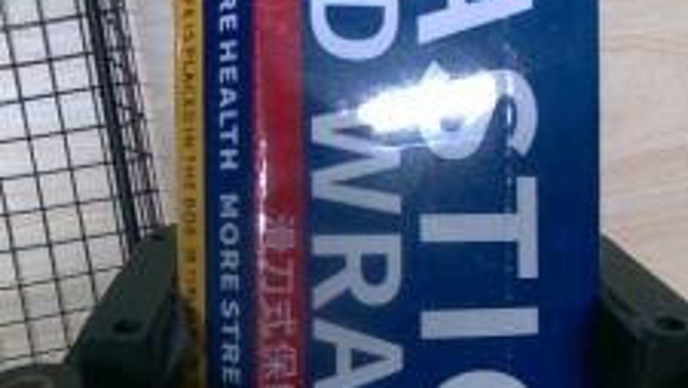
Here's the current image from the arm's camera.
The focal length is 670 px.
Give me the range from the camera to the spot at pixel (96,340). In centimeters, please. 6.7 cm
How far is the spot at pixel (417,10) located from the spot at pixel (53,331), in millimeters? 208 mm
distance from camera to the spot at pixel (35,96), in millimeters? 230 mm
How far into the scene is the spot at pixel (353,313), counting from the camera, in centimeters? 7.3 cm
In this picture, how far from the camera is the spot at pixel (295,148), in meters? 0.073 m
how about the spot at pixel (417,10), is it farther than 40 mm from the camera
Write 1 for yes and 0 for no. 1
